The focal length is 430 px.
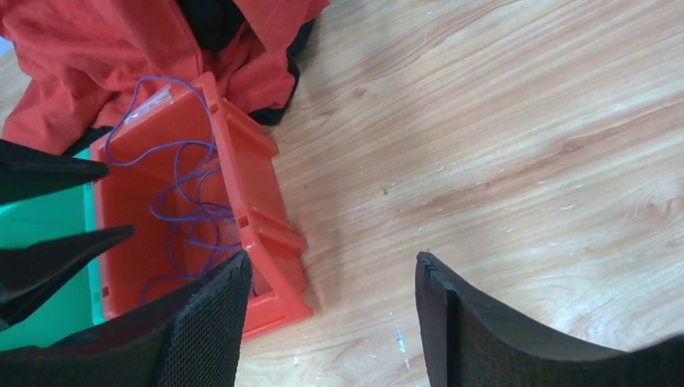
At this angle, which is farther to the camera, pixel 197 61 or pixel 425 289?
pixel 197 61

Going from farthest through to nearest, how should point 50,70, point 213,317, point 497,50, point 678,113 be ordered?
point 50,70
point 497,50
point 678,113
point 213,317

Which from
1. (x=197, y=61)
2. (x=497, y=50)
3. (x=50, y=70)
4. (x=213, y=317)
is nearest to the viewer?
(x=213, y=317)

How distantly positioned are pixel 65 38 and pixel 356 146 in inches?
12.71

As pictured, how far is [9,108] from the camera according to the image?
1.833 feet

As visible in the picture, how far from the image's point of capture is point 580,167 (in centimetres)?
26.2

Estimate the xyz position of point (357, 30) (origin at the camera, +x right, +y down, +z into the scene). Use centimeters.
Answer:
(1.4, -13.7, 36.4)

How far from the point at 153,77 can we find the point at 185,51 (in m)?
0.117

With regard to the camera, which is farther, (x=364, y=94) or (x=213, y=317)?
(x=364, y=94)

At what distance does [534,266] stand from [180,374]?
227 millimetres

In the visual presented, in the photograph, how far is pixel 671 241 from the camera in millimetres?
231

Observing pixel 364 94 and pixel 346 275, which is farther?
pixel 364 94

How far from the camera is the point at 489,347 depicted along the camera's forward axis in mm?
70

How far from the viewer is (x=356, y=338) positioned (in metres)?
0.287

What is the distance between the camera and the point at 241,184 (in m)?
0.269

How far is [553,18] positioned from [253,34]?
24.2 centimetres

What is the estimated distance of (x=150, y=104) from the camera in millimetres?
320

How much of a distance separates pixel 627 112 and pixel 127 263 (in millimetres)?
347

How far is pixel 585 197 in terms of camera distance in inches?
10.05

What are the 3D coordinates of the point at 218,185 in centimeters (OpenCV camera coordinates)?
(-10.6, -0.7, 37.2)

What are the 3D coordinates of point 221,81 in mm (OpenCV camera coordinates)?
(-102, -95, 368)

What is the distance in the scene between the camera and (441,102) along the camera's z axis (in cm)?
31.4

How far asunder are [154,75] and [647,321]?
0.445 metres
